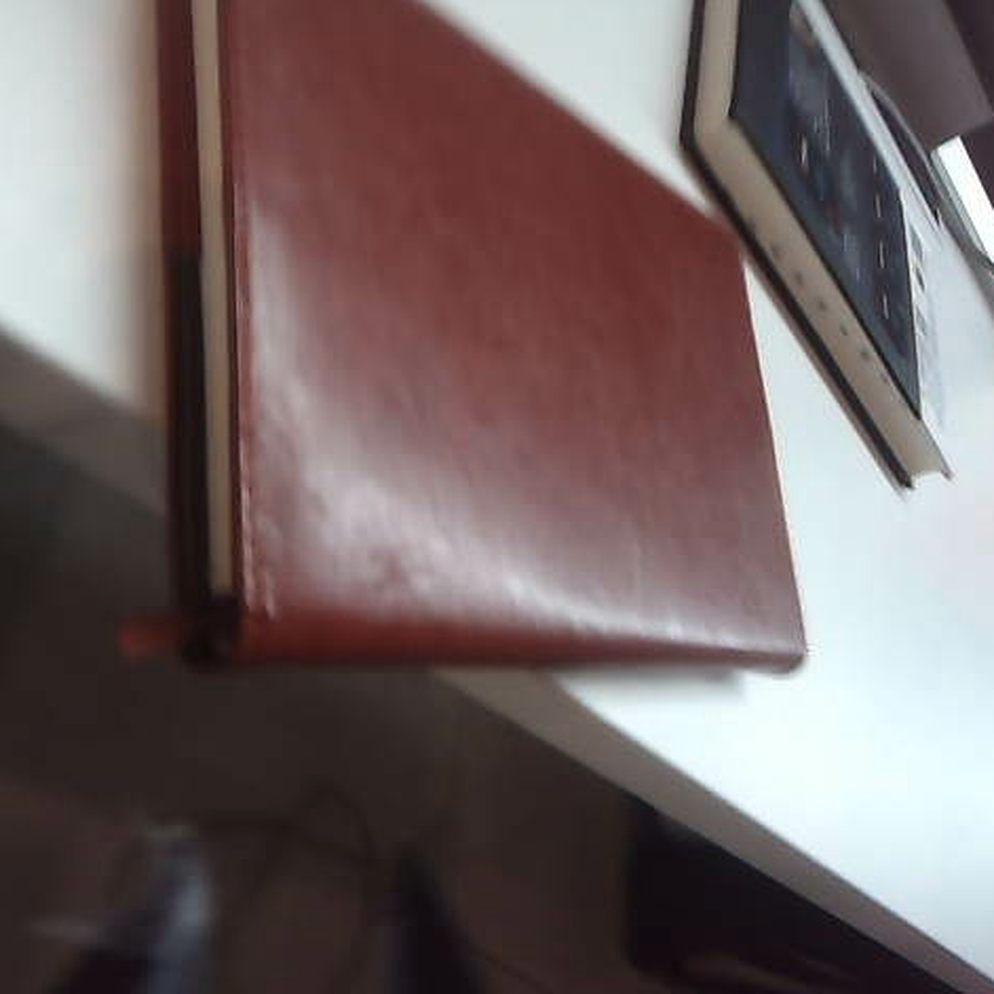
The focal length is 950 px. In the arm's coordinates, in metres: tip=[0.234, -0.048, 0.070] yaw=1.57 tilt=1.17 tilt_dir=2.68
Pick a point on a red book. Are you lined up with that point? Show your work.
Red book: pixel (473, 340)
Spot straight below the gripper: (38, 893)
Gap right in the image ~ 0.059 m
Gap up in the image ~ 0.105 m
Image right, in the arm's axes = (cos(yaw), sin(yaw)) = (cos(1.57), sin(1.57)) = (0.001, 1.000)
Image up, in the arm's axes = (-sin(yaw), cos(yaw)) = (-1.000, 0.001)
Move = gap right * image right + gap up * image up = 0.059 * (0.001, 1.000) + 0.105 * (-1.000, 0.001) = (-0.105, 0.059) m
Target = tip + move = (0.234, -0.048) + (-0.105, 0.059) = (0.129, 0.011) m
Distance to move = sqrt((-0.105)**2 + 0.059**2) = 0.120 m
Lined up (within 0.02 m)? 0.120 >= 0.02, so no
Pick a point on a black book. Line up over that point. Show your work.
Black book: pixel (832, 212)
Spot straight below the gripper: (38, 893)
Gap right in the image ~ 0.299 m
Gap up in the image ~ 0.294 m
Image right, in the arm's axes = (cos(yaw), sin(yaw)) = (cos(1.57), sin(1.57)) = (0.001, 1.000)
Image up, in the arm's axes = (-sin(yaw), cos(yaw)) = (-1.000, 0.001)
Move = gap right * image right + gap up * image up = 0.299 * (0.001, 1.000) + 0.294 * (-1.000, 0.001) = (-0.294, 0.299) m
Target = tip + move = (0.234, -0.048) + (-0.294, 0.299) = (-0.060, 0.251) m
Distance to move = sqrt((-0.294)**2 + 0.299**2) = 0.419 m
Already lined up (within 0.02 m)? 0.419 >= 0.02, so no
